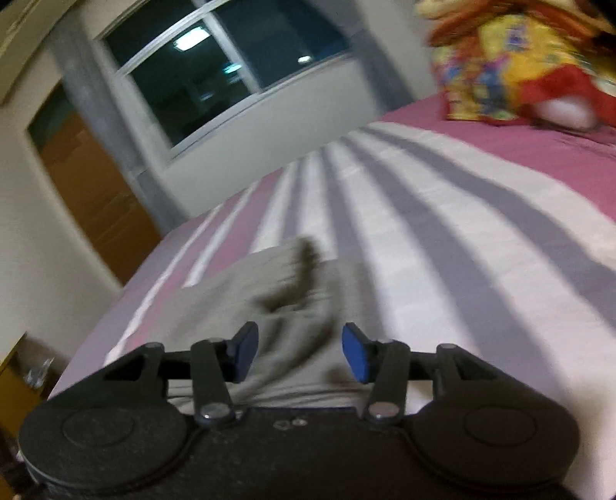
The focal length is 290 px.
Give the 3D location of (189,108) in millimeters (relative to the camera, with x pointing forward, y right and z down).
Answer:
(1762, -833, -1124)

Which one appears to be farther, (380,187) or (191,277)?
(191,277)

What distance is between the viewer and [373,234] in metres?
0.362

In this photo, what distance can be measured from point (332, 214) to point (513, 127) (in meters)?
0.417

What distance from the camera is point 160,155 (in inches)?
73.48

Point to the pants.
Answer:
[277,292]

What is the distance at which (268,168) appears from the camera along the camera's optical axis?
6.324 feet

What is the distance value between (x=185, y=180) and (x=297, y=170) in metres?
1.339

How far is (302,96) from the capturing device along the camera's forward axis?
1.702 metres

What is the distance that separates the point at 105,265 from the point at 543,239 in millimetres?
2932

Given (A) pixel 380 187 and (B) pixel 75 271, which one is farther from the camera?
(B) pixel 75 271

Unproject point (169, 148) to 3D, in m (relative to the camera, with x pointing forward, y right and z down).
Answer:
(1.872, -1.009, -0.860)

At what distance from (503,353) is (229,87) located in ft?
6.974

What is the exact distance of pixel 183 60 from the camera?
156.8 centimetres

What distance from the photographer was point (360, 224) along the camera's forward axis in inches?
15.83

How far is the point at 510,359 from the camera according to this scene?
0.476 feet

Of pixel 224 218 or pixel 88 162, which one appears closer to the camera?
pixel 224 218

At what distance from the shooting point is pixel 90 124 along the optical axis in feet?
4.934
